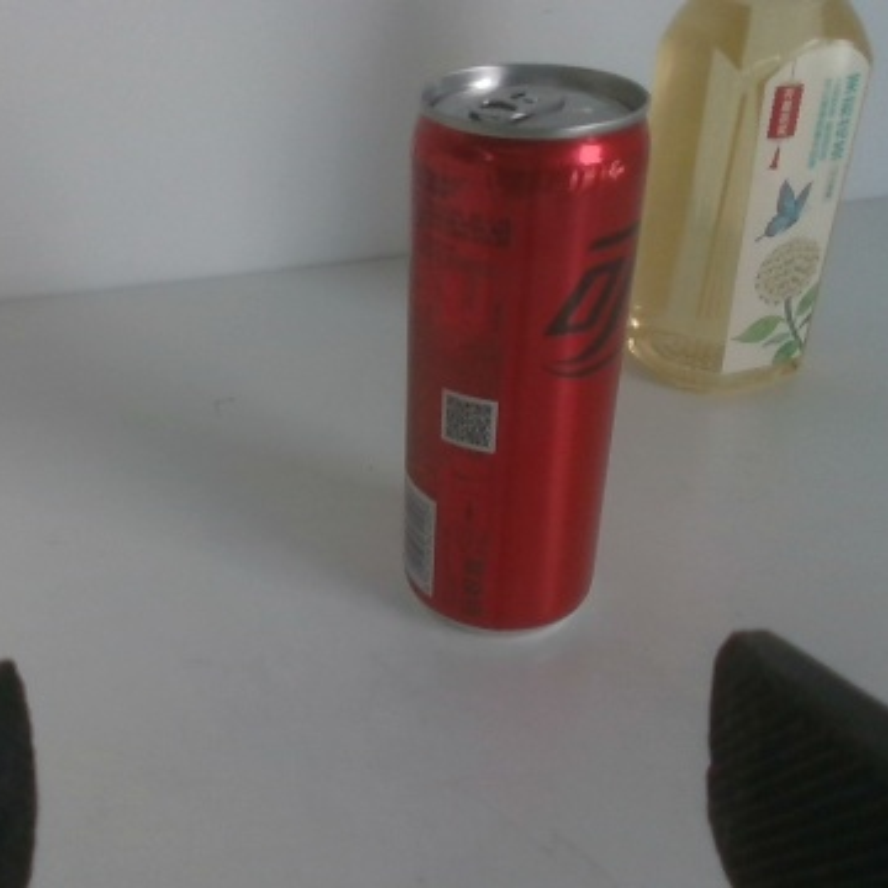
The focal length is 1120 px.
How far should the hand move laterally to line up with the green-and-white label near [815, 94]? Tell me briefly.
Around 156 mm to the right.

For a student exercise: find the displacement, in the gripper frame, from the fingertips to the bottle near [765, 60]. Reply in plain English.
Approximately 137 mm to the right, 58 mm up and 291 mm forward.

If the end effector should aim straight at the slim red soda can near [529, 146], what in-plane move is needed? Answer in a sentence.
38 mm to the right and 45 mm up should do it.

In the wrist cam, what up/down offset separates the end effector's pointing axis from the green-and-white label? Answer in a sentence.
It's 47 mm up.

